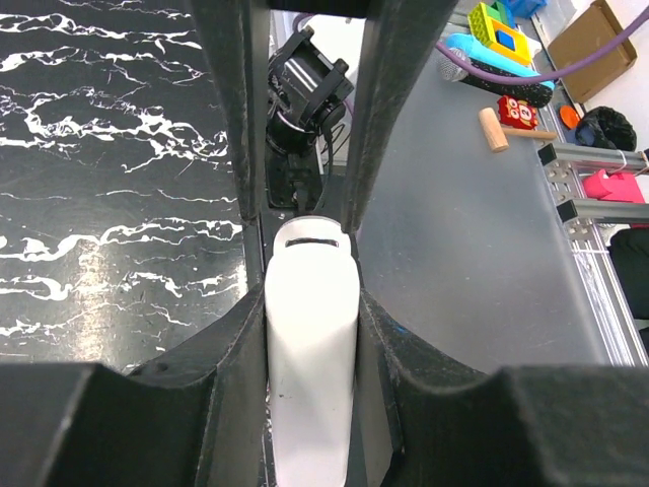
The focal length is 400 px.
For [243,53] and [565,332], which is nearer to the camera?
[243,53]

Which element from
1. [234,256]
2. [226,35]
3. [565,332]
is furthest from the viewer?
[565,332]

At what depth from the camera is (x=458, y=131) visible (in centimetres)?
63.5

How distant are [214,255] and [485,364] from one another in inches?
14.24

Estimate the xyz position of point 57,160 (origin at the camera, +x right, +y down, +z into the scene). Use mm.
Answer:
(-270, -89, 408)

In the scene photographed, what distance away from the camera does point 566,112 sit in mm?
2075

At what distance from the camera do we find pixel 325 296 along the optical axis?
4.48 inches

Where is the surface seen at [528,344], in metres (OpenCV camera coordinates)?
(0.289, 0.133, 0.538)

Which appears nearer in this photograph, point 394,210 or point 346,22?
point 346,22

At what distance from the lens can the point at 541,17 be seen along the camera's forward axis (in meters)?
2.373

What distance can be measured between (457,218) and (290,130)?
0.277m

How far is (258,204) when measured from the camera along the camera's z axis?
130 millimetres

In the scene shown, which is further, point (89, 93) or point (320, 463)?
point (89, 93)

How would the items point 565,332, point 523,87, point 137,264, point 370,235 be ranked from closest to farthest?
point 137,264
point 370,235
point 565,332
point 523,87

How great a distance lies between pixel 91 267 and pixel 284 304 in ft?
1.126

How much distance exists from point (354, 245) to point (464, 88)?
0.387 m

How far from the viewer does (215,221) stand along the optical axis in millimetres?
444

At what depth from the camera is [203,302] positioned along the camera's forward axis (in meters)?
0.410

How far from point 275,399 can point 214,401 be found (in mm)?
65

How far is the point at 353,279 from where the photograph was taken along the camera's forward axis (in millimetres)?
119

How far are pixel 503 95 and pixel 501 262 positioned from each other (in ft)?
1.033

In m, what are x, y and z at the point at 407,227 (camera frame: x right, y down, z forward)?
(0.121, -0.025, 0.533)

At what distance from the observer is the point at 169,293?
0.401 m
